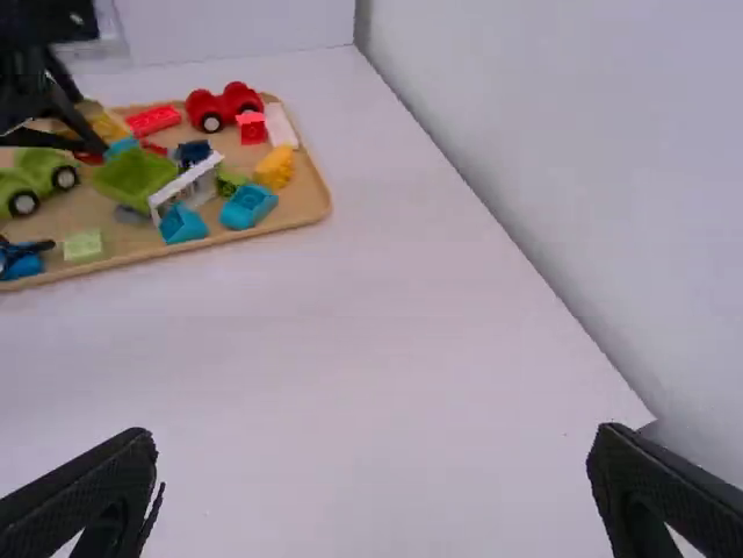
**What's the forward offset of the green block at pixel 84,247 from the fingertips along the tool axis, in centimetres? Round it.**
33

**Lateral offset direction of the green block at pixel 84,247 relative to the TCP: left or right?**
left

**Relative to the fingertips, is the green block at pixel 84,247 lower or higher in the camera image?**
higher

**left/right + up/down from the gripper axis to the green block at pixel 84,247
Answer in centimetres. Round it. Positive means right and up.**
[-27, -8]

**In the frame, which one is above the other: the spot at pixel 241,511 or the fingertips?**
the fingertips

